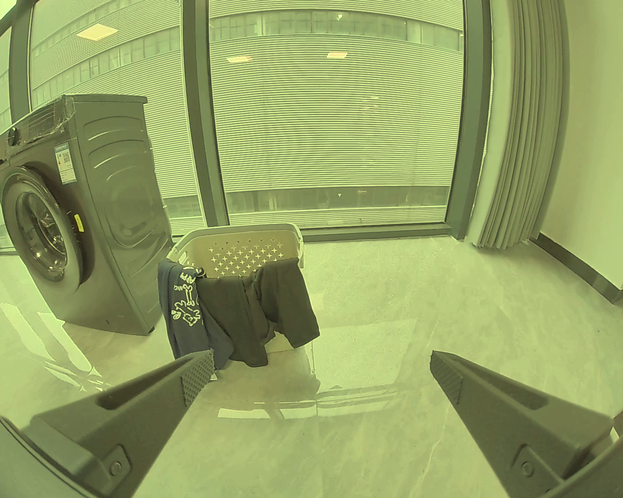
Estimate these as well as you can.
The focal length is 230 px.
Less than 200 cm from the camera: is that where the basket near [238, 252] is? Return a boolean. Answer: true
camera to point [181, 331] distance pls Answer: Point [181, 331] sits about 55.2 cm away.
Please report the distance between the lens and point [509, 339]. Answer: It's 68.0 cm away.
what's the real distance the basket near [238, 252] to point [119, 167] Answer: It comes to 50.1 cm.
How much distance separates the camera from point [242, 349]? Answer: Point [242, 349] sits about 62.0 cm away.
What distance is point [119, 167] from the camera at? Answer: Roughly 61.6 cm.
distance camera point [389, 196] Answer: It's 137.7 cm away.
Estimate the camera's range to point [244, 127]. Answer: I'd say 113.5 cm.
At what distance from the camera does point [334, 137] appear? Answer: Approximately 119.1 cm.
